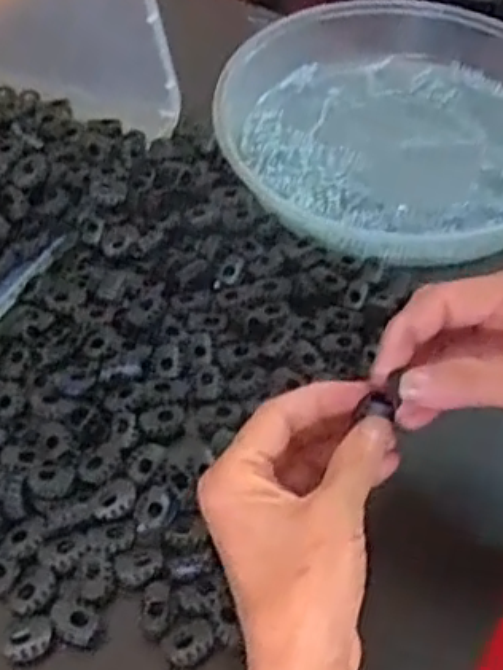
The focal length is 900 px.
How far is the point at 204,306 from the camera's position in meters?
0.494

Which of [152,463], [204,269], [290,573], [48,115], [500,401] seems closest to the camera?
[290,573]

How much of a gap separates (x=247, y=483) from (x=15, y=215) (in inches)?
9.64

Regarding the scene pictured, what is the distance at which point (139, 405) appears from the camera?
450 millimetres

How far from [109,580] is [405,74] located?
1.385 feet

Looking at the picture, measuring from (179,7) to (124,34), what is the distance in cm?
23.6

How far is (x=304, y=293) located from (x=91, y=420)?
140 mm

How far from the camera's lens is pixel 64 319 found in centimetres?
48.5

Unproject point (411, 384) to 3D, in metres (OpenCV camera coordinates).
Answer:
(0.065, 0.020, 0.364)

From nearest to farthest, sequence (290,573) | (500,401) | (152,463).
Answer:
(290,573)
(500,401)
(152,463)

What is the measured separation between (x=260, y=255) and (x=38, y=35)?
215mm

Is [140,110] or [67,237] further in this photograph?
[140,110]

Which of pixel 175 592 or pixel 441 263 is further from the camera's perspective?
pixel 441 263

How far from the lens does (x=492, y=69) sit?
0.637 metres

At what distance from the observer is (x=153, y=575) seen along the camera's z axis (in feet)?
1.281

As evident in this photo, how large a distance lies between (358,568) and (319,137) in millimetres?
339

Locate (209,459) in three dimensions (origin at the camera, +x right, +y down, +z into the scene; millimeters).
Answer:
(-20, 60, 433)

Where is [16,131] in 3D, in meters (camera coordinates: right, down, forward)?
(-0.138, -0.120, 0.546)

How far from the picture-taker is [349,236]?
51.6cm

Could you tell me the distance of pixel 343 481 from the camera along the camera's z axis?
0.344 m

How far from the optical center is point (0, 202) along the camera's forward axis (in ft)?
1.677

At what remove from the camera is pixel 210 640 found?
37.3 centimetres

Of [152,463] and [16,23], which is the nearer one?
[152,463]
